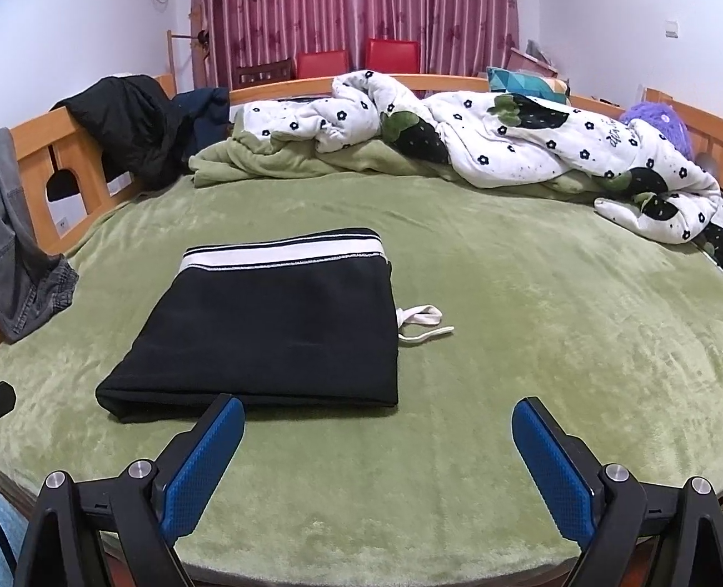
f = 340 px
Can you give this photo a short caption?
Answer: Folded black garment on a round-edged bed
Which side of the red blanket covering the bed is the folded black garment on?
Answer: The left, but the blanket is green.
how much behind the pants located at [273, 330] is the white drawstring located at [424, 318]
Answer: approximately 55 mm
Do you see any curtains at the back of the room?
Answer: Yes, there are patterned curtains hanging at the back.
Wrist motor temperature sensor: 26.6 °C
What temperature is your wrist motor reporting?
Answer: My wrist motor is reporting 26.6 °C.
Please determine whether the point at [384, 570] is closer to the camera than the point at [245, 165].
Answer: yep
